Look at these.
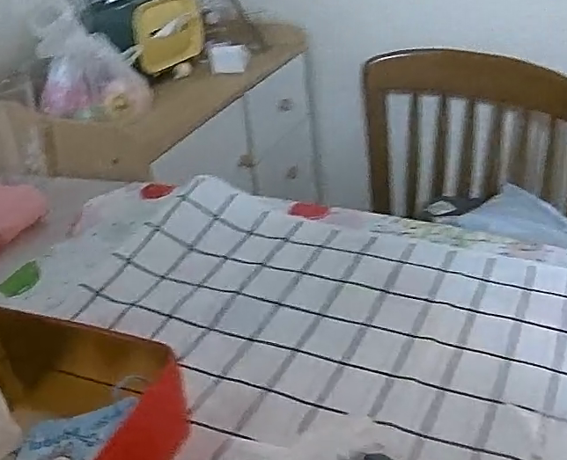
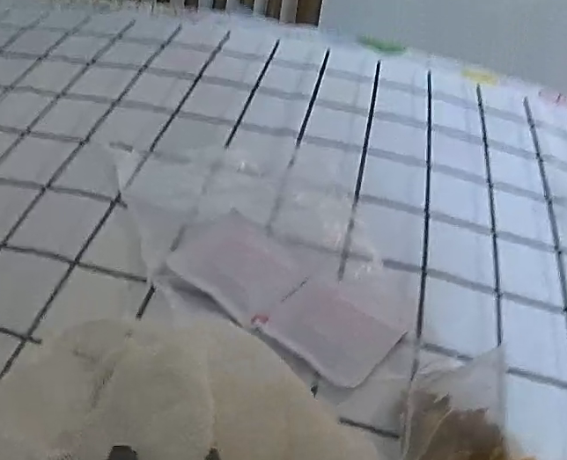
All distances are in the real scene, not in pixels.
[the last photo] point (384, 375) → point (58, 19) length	0.397 metres
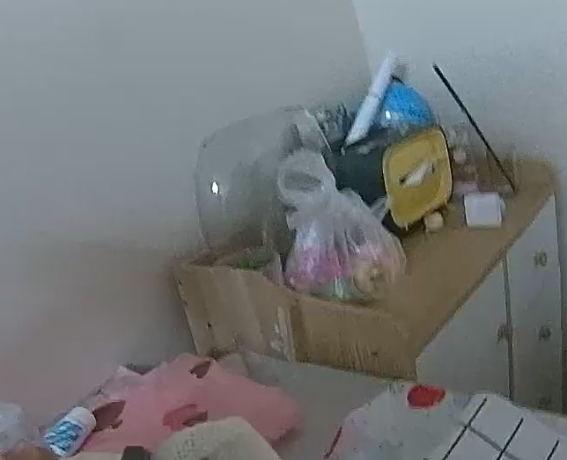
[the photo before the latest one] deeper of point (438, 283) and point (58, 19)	Point (58, 19)
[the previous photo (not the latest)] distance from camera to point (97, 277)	0.276 metres
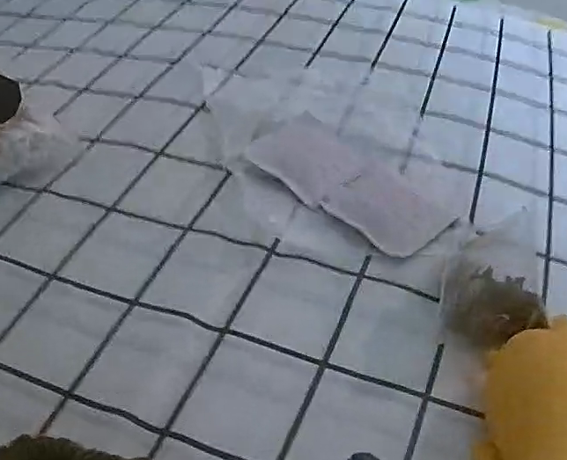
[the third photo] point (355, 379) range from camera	0.693 metres
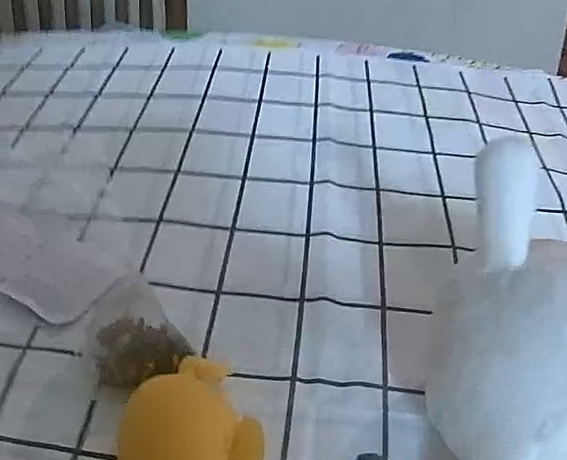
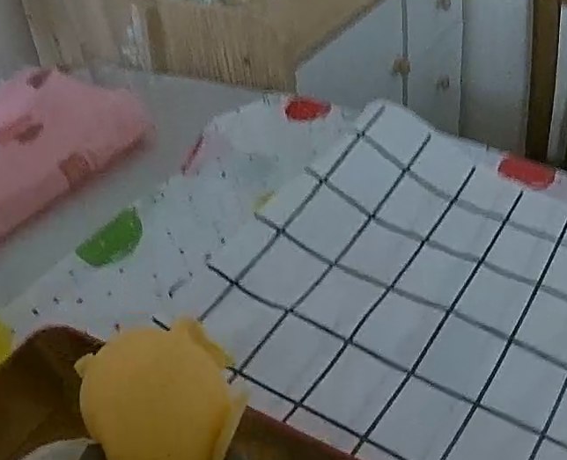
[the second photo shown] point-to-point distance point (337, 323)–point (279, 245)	0.052 metres
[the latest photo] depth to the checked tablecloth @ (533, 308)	0.358 metres
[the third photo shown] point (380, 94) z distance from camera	1.104 metres
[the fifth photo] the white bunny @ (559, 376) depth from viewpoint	0.184 metres
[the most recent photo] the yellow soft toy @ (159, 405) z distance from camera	0.128 metres
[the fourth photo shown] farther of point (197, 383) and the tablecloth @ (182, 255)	The tablecloth @ (182, 255)
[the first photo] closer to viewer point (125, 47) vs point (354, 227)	Point (354, 227)
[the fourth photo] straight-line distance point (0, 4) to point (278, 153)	0.330 metres
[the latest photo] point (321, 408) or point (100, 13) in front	Point (321, 408)
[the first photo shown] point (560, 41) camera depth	1.089 metres
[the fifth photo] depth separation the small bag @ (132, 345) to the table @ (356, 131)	0.170 metres
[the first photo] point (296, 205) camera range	0.700 metres
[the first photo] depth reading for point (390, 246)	0.607 metres
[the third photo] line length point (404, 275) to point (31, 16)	0.570 metres
